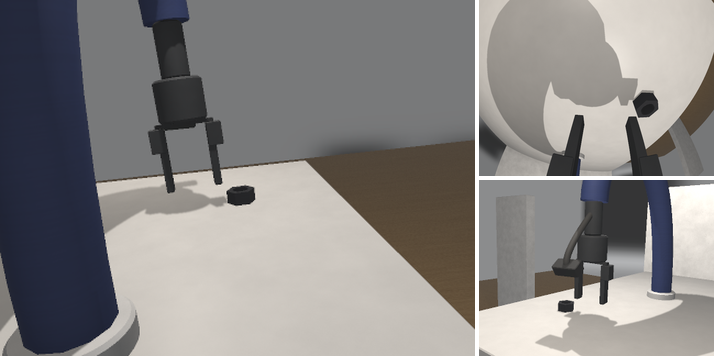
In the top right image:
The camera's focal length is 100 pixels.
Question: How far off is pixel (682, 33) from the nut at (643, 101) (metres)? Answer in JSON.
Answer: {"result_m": 0.124}

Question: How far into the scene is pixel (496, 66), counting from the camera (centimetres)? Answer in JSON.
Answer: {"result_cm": 11.9}

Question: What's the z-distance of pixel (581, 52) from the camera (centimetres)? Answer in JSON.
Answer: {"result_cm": 11.4}

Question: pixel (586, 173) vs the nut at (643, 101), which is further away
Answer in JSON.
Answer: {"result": "pixel (586, 173)"}

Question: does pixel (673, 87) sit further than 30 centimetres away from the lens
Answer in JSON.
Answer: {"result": false}

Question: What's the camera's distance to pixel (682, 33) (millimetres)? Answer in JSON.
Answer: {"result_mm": 87}

